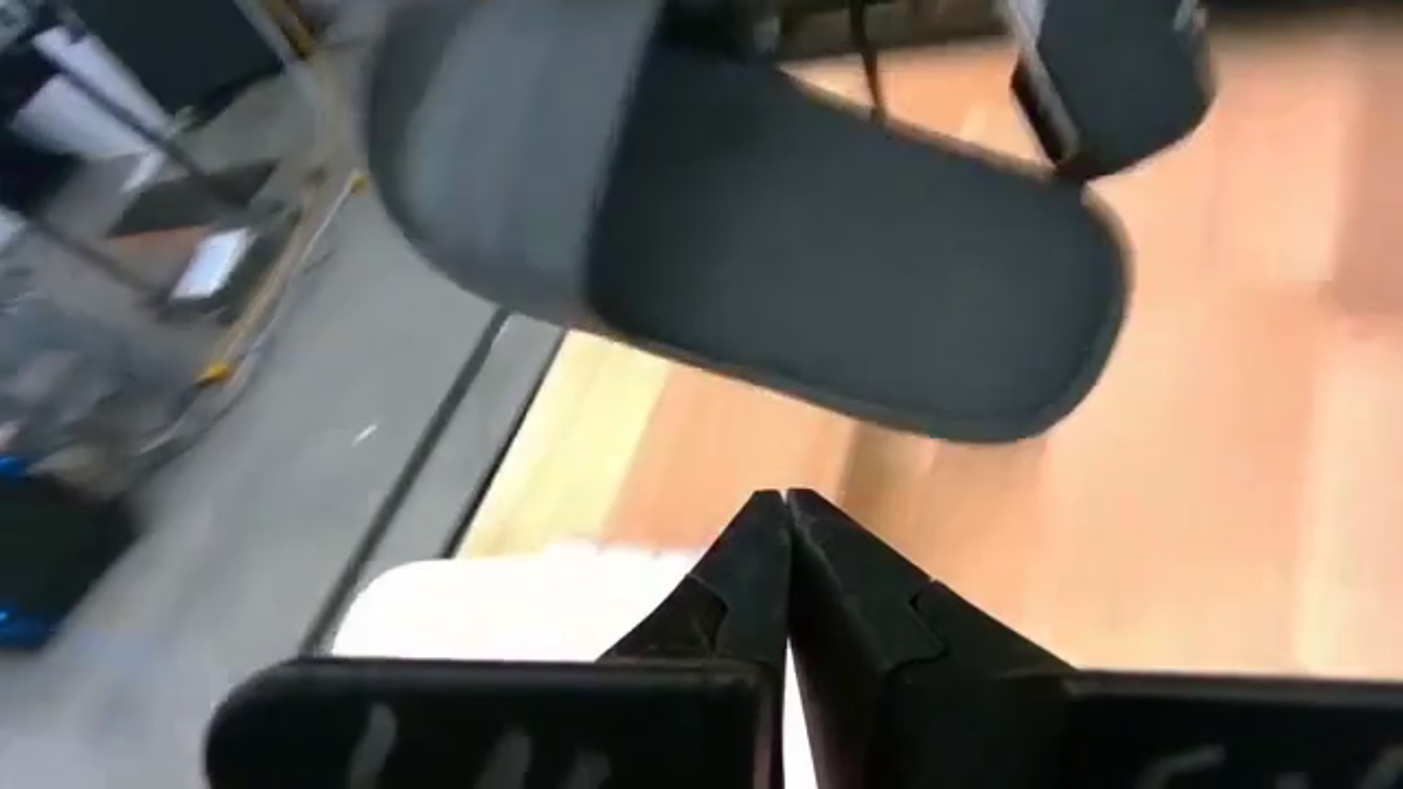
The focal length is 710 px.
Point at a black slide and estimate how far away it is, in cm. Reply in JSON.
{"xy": [553, 141], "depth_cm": 16.5}
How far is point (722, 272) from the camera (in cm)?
19.3
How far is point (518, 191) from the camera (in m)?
0.172
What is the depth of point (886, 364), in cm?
18.5
